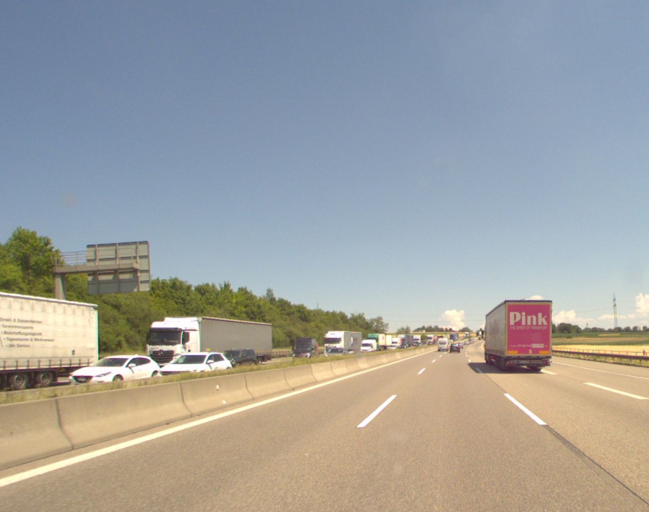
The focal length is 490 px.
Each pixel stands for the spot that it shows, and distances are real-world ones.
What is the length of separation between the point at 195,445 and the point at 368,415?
3954mm

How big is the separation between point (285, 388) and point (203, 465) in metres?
11.2

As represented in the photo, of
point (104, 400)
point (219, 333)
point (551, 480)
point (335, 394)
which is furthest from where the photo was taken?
point (219, 333)

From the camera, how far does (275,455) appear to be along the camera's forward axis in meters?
6.92

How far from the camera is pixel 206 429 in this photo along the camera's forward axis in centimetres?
973

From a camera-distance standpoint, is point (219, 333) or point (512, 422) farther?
point (219, 333)

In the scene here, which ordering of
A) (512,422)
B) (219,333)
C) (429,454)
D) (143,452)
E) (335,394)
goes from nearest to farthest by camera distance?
(429,454), (143,452), (512,422), (335,394), (219,333)

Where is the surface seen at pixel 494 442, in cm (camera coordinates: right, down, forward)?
(264, 285, 695)

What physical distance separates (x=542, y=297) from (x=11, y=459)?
22440mm

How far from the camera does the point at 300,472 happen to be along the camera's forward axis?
5.86m

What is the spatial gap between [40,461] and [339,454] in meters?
4.12

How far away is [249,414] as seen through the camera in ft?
38.4

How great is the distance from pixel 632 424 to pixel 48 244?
64808 millimetres

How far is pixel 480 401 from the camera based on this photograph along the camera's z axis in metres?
12.5

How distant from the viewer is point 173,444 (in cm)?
833

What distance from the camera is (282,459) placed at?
671 centimetres

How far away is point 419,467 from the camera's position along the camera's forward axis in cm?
582

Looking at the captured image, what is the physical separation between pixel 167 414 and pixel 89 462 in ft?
11.6

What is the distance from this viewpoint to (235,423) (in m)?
10.5

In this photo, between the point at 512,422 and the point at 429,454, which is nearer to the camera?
the point at 429,454

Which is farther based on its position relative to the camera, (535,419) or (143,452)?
(535,419)

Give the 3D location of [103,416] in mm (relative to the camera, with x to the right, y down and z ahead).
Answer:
(-3731, 2828, 9287)

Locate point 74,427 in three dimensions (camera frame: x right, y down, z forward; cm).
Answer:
(-390, 279, 865)
